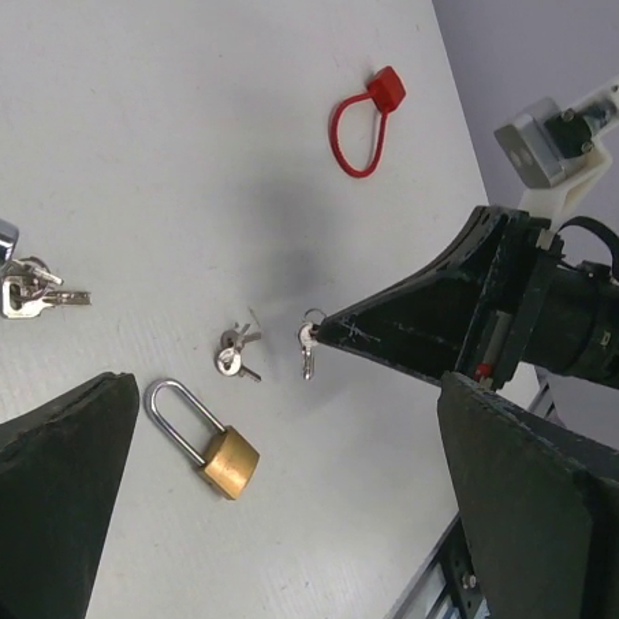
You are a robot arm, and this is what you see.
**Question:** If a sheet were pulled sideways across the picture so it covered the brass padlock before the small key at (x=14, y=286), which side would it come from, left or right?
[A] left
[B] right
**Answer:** B

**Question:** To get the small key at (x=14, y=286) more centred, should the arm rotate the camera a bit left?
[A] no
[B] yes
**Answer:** B

